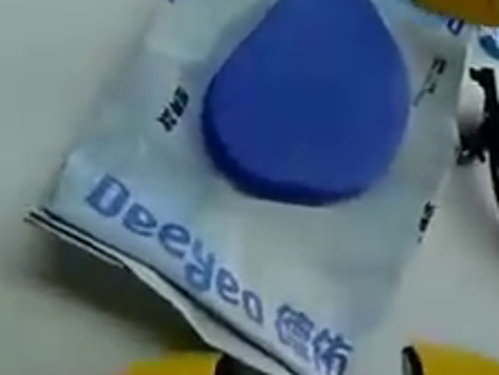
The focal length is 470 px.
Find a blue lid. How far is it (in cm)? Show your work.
Location: (309, 98)
Endpoints: (243, 40), (389, 166)
Apparent size = sqrt((389 - 243)^2 + (166 - 40)^2) = 193 px
Physical size ≈ 6.9 cm
Depth = focal length * physical size / apparent size = 470 * 6.9 / 193 = 16.8 cm
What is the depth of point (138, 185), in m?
0.114
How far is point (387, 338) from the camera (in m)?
0.155
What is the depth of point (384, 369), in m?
0.149
